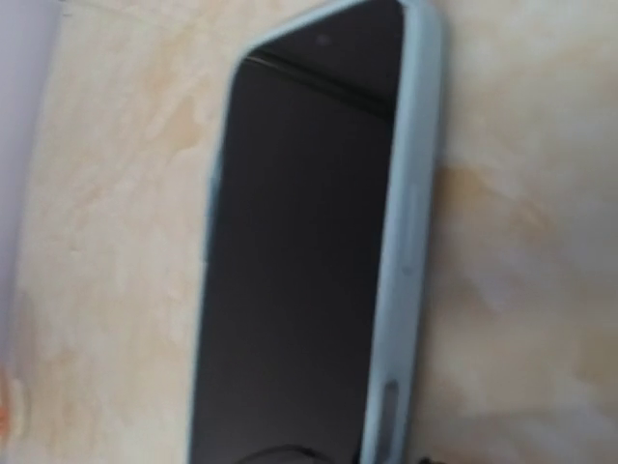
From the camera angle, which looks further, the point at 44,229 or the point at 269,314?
the point at 44,229

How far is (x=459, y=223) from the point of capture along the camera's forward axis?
99 mm

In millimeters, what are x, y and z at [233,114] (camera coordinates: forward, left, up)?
(150, 22, 37)

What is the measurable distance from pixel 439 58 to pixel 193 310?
4.71 inches

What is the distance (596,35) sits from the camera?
80 millimetres

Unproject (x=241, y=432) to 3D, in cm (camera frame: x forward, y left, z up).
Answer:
(12.8, 1.7, -5.5)

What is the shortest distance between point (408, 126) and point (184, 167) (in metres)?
0.12

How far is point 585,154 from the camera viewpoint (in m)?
0.08

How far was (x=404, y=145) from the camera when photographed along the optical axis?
0.312ft

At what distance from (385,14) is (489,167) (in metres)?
0.04

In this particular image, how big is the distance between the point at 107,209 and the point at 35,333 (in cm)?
17.7

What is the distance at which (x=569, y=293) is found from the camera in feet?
0.26

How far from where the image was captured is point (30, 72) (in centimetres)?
46.9

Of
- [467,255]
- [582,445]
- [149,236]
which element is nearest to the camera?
[582,445]

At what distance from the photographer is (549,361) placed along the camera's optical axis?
0.267ft

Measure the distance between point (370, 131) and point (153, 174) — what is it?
137 millimetres

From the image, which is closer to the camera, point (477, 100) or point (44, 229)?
point (477, 100)

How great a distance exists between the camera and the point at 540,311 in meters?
0.08

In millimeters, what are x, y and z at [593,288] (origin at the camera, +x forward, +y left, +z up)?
(77, -50, -10)

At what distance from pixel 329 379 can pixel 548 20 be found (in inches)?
3.43

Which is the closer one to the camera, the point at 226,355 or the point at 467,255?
the point at 467,255

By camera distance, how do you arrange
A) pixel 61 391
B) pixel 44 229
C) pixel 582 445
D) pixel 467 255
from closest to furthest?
pixel 582 445 < pixel 467 255 < pixel 61 391 < pixel 44 229

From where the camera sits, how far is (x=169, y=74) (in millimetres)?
216
